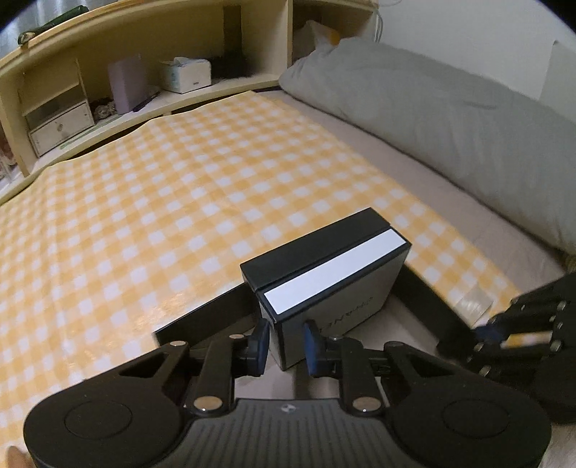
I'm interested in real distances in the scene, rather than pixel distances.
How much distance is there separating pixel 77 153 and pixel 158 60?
37.3 cm

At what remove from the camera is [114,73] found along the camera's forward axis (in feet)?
1.292

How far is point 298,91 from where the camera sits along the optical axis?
52.8 centimetres

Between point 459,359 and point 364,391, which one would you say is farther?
point 459,359

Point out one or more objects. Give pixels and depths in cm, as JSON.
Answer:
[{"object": "grey pillow", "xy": [449, 118], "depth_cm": 35.6}, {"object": "small box", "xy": [326, 277], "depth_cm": 16.1}]

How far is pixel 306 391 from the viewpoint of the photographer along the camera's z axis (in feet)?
0.663

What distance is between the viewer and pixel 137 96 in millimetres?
477

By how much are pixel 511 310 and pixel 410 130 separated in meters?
0.376

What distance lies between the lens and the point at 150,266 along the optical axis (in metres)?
0.274

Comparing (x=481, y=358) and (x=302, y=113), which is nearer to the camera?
(x=481, y=358)

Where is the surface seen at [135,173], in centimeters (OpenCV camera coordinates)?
(-24.4, -14.3, 36.6)

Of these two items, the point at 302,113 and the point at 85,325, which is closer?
the point at 85,325

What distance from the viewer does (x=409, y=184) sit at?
0.389 m

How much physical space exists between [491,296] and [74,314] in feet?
1.604

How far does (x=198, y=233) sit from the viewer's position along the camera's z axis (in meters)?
0.303

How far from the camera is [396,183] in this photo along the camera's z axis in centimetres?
37.9

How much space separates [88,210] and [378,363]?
0.420 m

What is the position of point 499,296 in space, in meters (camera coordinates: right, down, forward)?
(0.263, 0.041, 0.255)
